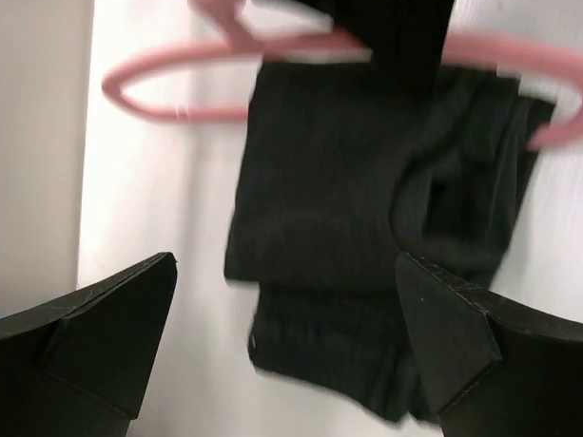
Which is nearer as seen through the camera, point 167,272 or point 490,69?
point 167,272

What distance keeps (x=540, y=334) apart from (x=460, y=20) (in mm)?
289

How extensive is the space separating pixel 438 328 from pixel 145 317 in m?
0.092

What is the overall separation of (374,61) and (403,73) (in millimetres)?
19

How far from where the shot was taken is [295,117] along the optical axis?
282 mm

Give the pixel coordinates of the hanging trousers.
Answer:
(323, 196)

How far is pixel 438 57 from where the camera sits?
20.0 cm

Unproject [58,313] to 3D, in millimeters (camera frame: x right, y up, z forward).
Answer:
(-54, -22, 87)

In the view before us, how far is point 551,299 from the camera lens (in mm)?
265

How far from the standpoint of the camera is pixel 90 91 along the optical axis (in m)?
0.537

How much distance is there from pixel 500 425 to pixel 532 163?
0.752 feet

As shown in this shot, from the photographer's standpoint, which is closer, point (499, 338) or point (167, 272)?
point (499, 338)

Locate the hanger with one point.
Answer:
[171,55]

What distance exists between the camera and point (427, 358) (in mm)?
114

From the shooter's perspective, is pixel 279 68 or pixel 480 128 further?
pixel 279 68

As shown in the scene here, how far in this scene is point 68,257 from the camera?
1.963ft

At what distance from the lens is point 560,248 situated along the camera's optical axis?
25.9 cm

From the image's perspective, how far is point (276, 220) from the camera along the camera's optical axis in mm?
281

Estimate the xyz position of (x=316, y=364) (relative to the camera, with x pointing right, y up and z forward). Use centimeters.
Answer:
(2.1, -12.4, 31.5)
